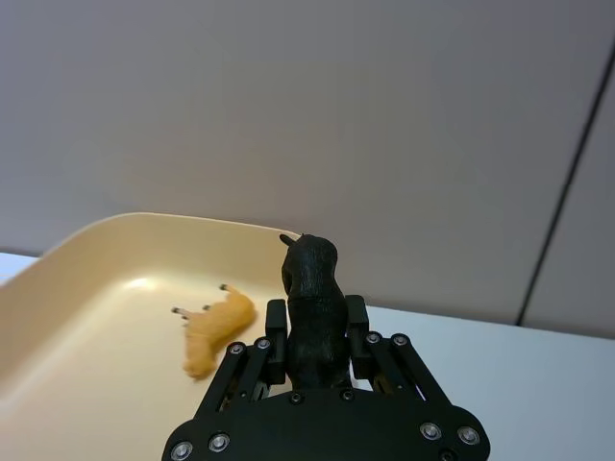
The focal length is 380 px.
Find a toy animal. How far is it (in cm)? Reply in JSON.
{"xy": [312, 289], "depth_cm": 16.2}
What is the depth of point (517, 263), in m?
0.314
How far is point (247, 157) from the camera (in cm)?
32.1
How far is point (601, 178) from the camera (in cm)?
25.9
